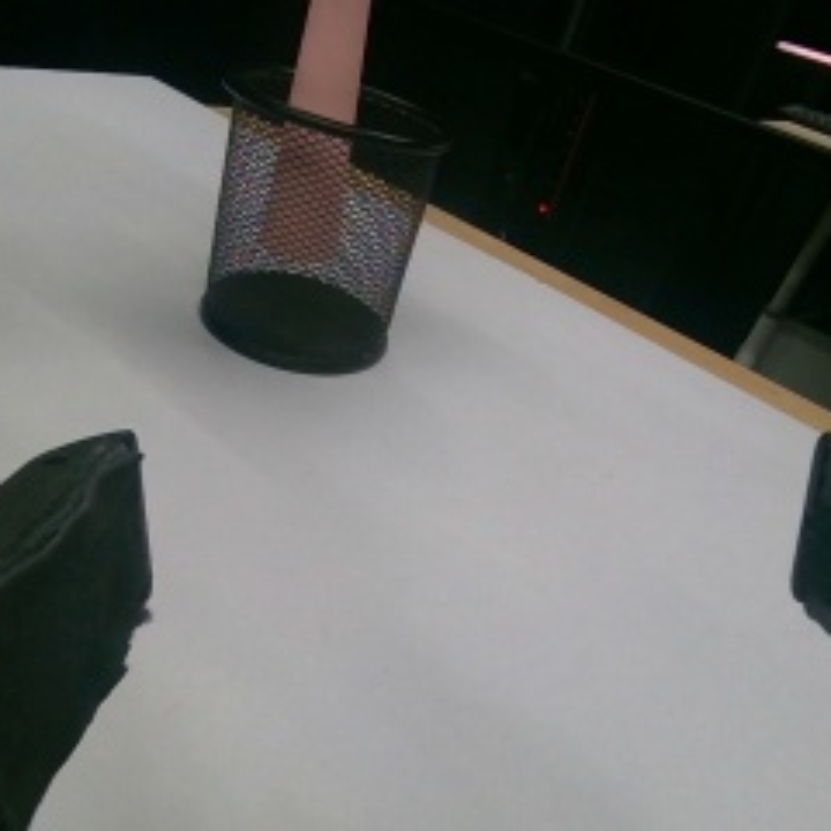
### Set the gripper width for the cup at (323,181): how wide is it? Reply in plain English.
The estimated width of the cup at (323,181) is 7.4 centimetres.

### Work out how far the cup at (323,181) is from the camera's viewpoint. Reply in plain English.
The z-distance from the camera to the cup at (323,181) is 26.5 centimetres.

